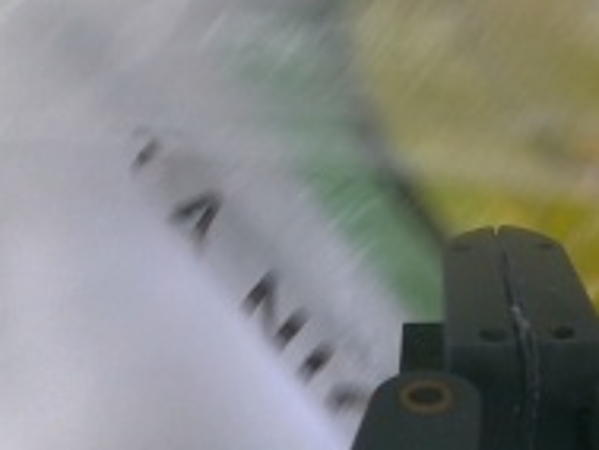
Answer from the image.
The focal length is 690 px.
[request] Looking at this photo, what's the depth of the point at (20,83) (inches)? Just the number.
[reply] 7.9
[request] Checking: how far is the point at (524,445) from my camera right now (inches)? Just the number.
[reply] 2.9
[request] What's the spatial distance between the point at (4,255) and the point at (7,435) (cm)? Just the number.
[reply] 4.3
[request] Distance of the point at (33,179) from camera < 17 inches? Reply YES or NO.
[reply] YES
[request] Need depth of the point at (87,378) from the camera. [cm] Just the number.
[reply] 15.7
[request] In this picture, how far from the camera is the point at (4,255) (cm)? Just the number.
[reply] 17.7
